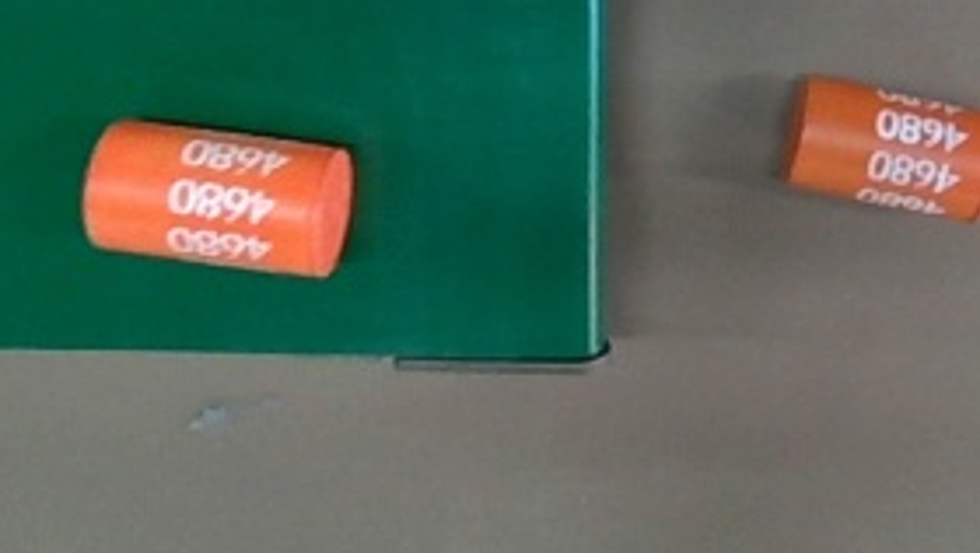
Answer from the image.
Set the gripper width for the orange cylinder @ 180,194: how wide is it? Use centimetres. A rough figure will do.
Around 5 centimetres.
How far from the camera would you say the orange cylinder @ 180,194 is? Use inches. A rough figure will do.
Around 19 inches.
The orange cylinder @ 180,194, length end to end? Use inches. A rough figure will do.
Around 4 inches.
